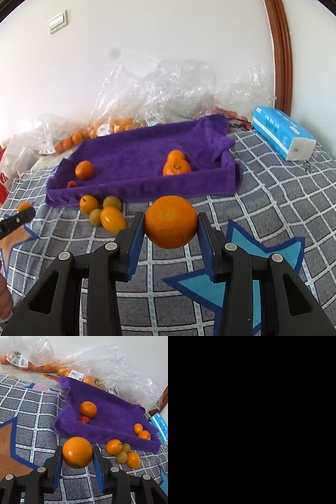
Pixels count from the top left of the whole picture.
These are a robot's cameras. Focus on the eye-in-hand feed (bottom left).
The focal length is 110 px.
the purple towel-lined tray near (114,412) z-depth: 0.359m
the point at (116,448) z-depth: 0.196m
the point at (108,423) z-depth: 0.286m
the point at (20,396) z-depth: 0.209m
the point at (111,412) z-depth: 0.343m
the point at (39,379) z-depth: 0.297m
